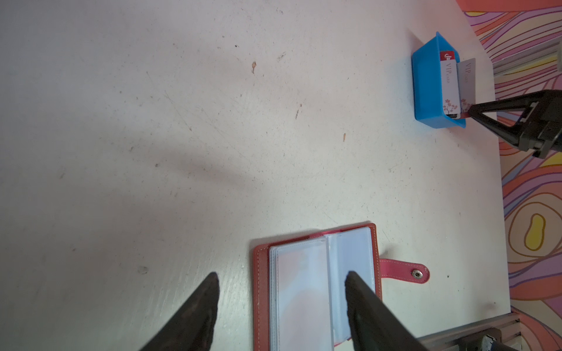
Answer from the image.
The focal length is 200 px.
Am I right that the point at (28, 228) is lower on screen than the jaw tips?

No.

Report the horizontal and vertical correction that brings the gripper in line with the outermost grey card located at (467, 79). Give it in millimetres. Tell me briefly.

Go 291 millimeters right and 72 millimeters up.

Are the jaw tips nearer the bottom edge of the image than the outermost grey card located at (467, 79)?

Yes.

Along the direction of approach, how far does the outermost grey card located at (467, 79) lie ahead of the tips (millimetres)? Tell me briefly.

The outermost grey card located at (467, 79): 269 millimeters.

